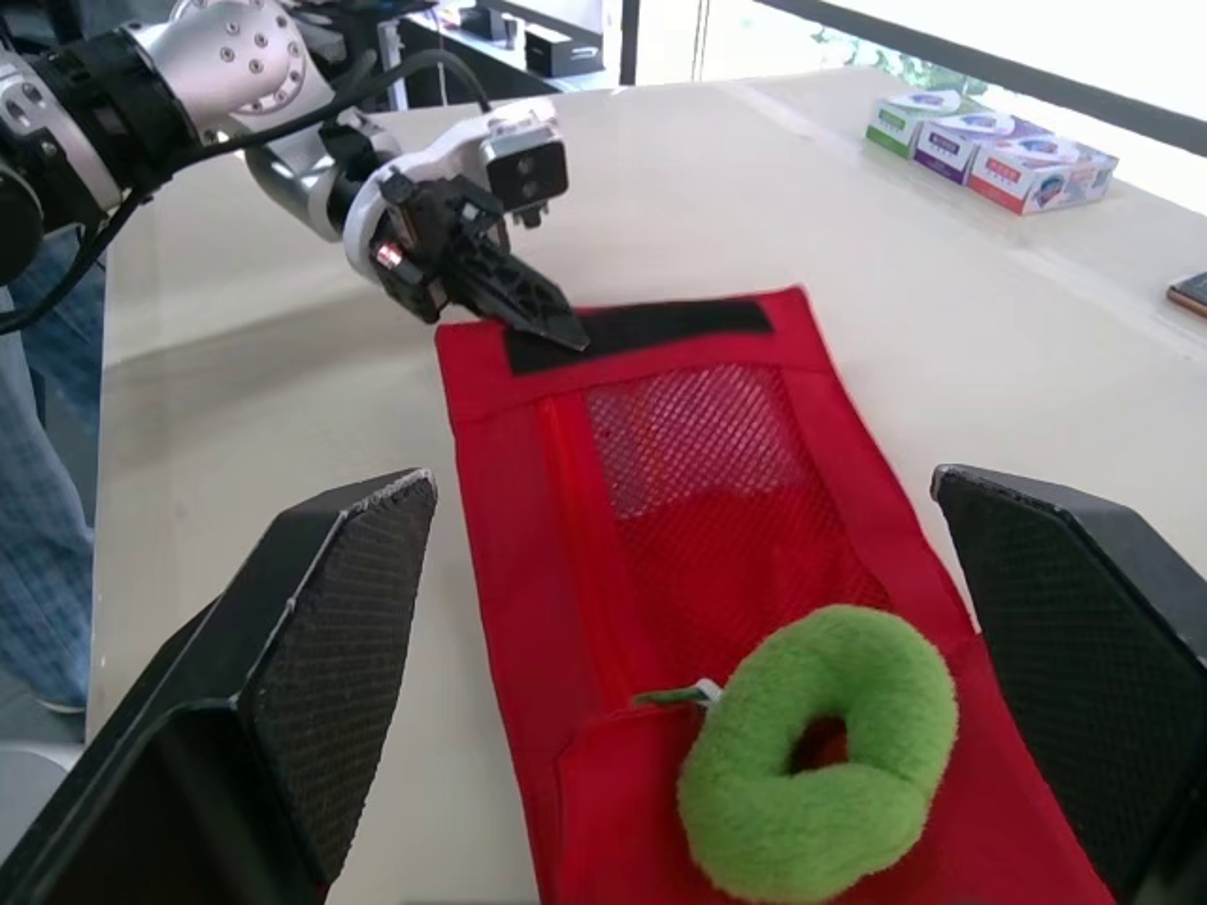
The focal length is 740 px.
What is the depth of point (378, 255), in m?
0.343
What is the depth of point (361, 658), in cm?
7.5
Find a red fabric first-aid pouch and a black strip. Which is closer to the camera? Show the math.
Red fabric first-aid pouch: at (681, 489), depth ≈ 30.8 cm
Black strip: at (634, 329), depth ≈ 37.0 cm
Depths: 30.8 < 37.0
Closer to the camera: red fabric first-aid pouch
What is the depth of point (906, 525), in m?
0.294
